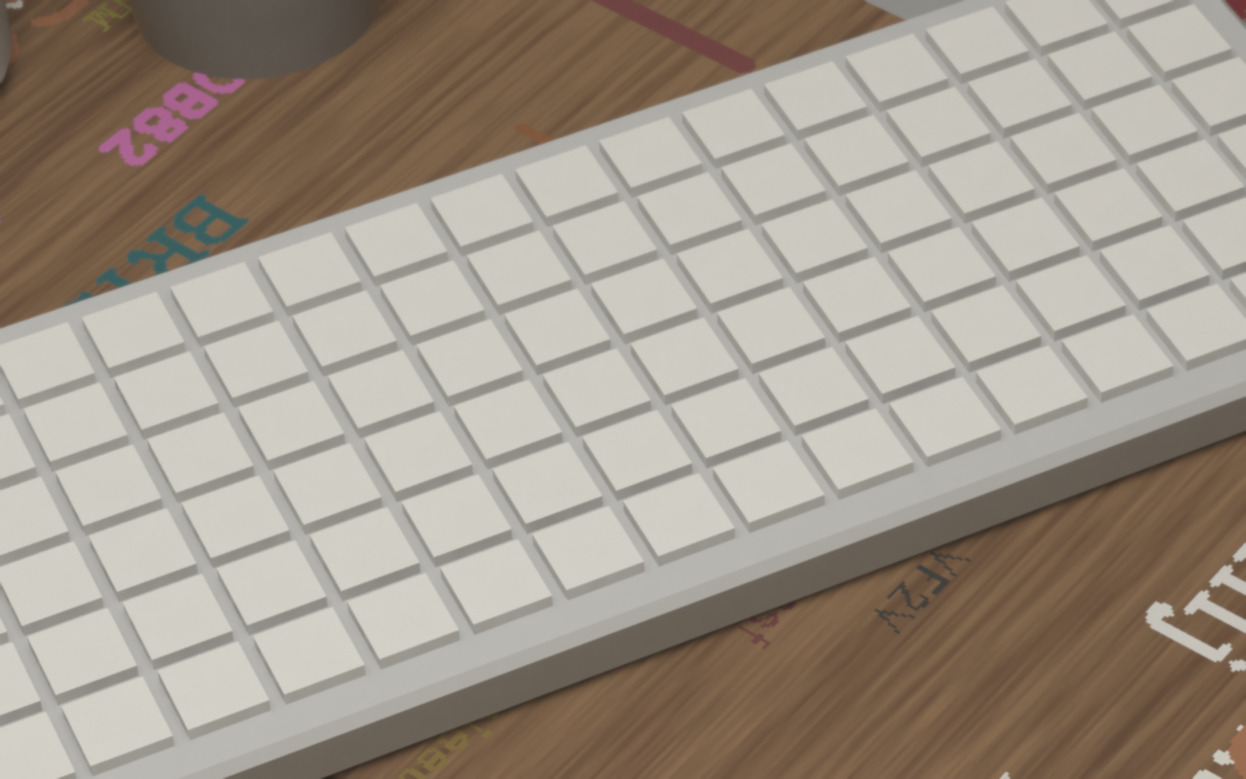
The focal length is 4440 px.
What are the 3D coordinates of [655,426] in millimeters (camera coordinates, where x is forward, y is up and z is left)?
(863, -7, -6)

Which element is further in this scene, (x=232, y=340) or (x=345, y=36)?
(x=345, y=36)

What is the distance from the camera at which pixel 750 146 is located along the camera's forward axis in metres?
0.92

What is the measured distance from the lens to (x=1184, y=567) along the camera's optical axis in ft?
2.80

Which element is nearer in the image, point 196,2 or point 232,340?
point 232,340

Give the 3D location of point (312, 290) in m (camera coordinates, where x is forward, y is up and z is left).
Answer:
(0.893, 0.020, 0.062)

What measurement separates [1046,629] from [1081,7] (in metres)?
0.16

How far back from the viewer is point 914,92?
0.93 meters

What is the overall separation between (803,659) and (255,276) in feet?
0.47

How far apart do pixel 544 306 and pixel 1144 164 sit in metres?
0.13

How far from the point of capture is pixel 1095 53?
93.3 cm

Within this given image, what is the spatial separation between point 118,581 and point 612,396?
0.340ft

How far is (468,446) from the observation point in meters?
0.86

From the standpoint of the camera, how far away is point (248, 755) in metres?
0.81

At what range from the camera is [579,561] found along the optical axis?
2.751 feet

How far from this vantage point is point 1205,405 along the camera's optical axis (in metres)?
0.87

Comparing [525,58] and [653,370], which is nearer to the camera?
[653,370]
